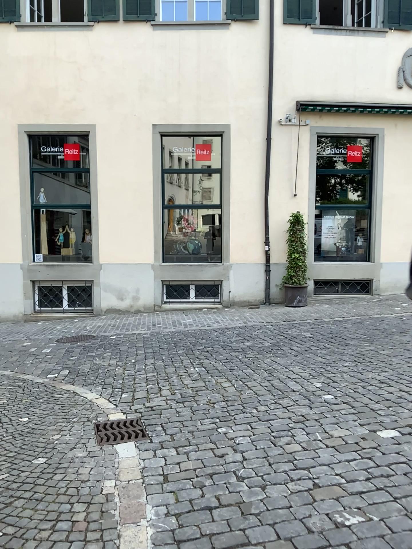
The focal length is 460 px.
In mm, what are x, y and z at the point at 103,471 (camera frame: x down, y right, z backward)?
(1305, -681, -2994)

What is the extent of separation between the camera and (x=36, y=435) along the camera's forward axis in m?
3.62

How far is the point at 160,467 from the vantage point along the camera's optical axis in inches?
118

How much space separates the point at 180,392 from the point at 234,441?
4.43 feet

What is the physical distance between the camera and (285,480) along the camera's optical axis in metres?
2.74

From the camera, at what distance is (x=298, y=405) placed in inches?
158

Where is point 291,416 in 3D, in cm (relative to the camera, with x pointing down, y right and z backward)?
(118, 70, -377)

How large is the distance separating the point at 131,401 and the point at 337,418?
194 centimetres

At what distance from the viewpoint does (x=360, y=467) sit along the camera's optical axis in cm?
282

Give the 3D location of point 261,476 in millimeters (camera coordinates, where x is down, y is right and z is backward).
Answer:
(1253, 338, -2814)

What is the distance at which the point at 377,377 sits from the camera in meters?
4.59

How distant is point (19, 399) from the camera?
4.54 metres

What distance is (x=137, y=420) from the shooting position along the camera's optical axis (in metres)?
3.88

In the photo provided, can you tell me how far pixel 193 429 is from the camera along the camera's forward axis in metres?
3.65
